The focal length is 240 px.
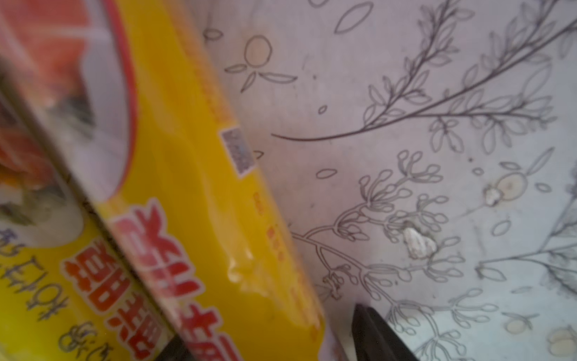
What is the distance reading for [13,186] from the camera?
71mm

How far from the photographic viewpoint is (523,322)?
9.2cm

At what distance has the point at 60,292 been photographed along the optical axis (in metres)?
0.071

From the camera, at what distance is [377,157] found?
0.080m

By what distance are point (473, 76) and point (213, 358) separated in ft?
0.351

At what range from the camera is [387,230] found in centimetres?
8.7

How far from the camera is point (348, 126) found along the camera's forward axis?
78 millimetres

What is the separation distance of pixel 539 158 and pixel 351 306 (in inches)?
3.09

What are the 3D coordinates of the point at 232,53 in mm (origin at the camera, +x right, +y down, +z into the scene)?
(-17, -37, 75)

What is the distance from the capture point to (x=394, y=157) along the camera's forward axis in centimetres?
7.9

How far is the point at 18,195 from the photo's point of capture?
0.233ft

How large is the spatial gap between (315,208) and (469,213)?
5.3cm

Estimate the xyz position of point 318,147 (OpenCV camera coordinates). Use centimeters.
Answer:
(1.0, -1.0, 8.1)

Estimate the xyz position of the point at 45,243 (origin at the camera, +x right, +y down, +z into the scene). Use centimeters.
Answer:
(-7.6, 1.9, 7.2)

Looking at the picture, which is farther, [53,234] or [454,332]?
[454,332]

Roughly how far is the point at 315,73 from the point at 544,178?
0.260 ft

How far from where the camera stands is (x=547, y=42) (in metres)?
0.067

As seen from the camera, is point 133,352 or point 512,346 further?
point 512,346

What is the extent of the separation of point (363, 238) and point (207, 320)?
0.192 ft

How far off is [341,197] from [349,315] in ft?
0.162

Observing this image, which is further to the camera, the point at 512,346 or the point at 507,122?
the point at 512,346
